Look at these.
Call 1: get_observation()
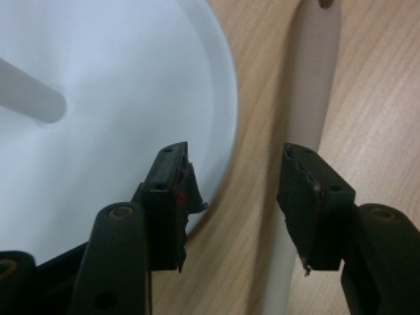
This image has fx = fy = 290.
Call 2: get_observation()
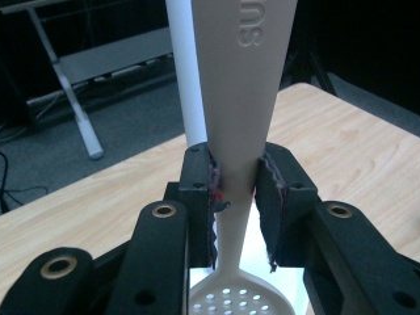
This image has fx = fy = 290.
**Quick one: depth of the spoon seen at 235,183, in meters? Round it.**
The camera is 0.10 metres from the spoon seen at 235,183.

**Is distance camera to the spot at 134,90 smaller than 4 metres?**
yep

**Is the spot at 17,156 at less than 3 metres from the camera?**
yep

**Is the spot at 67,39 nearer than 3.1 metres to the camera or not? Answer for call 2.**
yep

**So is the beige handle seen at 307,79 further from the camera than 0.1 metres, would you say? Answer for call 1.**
yep

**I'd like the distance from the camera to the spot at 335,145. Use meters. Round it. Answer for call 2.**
It's roughly 0.48 metres from the lens.

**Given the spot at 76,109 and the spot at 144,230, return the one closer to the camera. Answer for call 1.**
The closer one is the spot at 144,230.

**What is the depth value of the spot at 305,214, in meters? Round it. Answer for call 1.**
Around 0.08 metres.

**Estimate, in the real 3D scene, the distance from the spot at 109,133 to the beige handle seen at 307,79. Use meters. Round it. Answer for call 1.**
About 0.11 metres.

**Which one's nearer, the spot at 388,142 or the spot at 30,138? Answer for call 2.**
The spot at 388,142 is nearer the lens.

